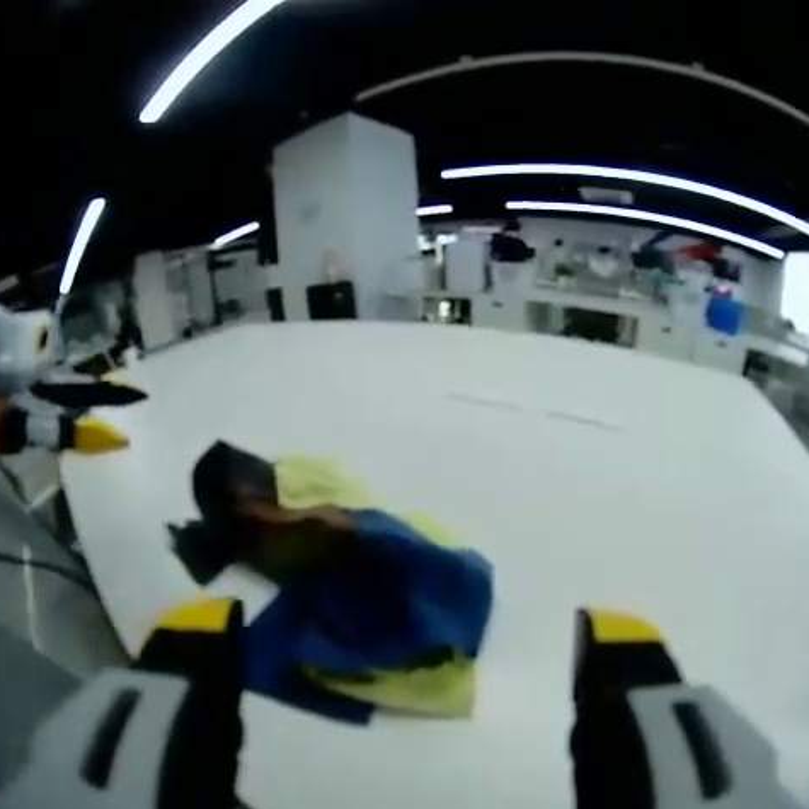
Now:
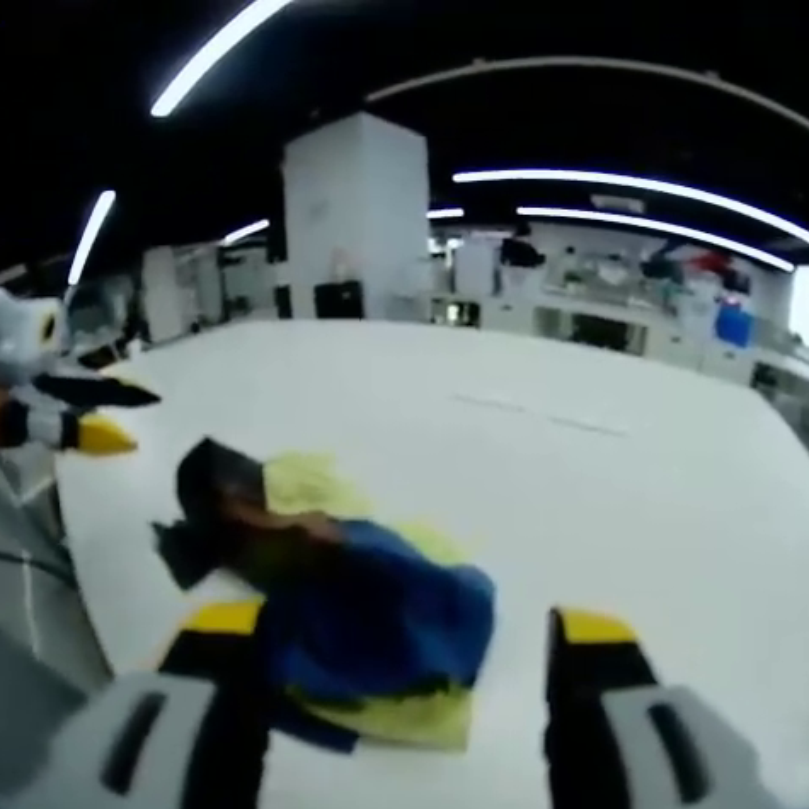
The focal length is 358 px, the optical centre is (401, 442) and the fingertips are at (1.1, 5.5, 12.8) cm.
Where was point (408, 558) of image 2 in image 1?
[416, 543]
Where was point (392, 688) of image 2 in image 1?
[402, 661]
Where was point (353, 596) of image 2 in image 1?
[364, 580]
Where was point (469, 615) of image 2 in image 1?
[471, 593]
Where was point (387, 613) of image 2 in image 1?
[396, 594]
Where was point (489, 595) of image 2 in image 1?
[487, 574]
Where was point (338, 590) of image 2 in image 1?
[350, 574]
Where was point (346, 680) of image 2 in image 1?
[359, 655]
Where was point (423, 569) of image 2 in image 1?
[430, 552]
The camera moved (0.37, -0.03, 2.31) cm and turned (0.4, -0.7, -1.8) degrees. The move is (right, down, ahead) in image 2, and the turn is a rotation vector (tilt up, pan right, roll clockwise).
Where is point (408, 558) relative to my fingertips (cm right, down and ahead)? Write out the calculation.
Same point in image 1: (416, 543)
Lens distortion: too large to triangulate
Estimated depth ~ 17.3 cm
Right of the camera ~ 0.3 cm
Down from the camera ~ 5.8 cm
From the fingertips = (right, down, depth) - fingertips = (0.3, 5.8, 17.3) - (1.1, 5.5, 12.8) = (-0.8, 0.3, 4.5) cm
Between the fingers? no
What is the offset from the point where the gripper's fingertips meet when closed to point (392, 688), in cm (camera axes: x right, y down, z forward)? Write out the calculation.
Same point in image 1: (402, 661)
Lens distortion: too large to triangulate
Estimated depth ~ 14.1 cm
Right of the camera ~ -0.4 cm
Down from the camera ~ 11.7 cm
From the fingertips = (right, down, depth) - fingertips = (-0.4, 11.7, 14.1) - (1.1, 5.5, 12.8) = (-1.5, 6.2, 1.3) cm
Between the fingers? no
